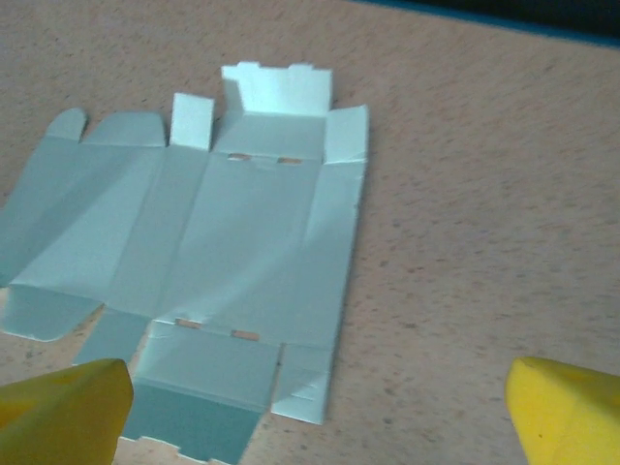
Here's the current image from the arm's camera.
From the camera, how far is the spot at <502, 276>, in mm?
258
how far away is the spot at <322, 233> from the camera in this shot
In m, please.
0.289
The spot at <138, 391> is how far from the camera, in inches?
10.4
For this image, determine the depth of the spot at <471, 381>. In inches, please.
9.3
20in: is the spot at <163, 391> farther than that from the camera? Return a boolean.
False
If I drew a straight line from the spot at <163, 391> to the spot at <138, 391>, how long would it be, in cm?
1.9
